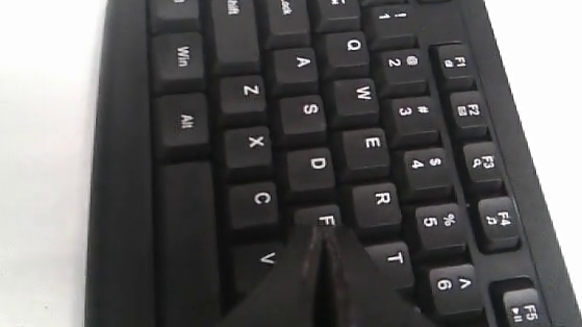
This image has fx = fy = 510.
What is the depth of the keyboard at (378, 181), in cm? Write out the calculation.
Physical size ~ 14.5 cm
Opposite edges: (91, 178), (538, 184)
Size in pixels = sqrt((538 - 91)**2 + (184 - 178)**2) = 447 px
Distance = focal length * physical size / size in pixels = 510 * 14.5 / 447 = 16.5 cm
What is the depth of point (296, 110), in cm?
17.0
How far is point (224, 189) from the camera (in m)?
0.16
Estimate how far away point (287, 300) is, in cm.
8.2
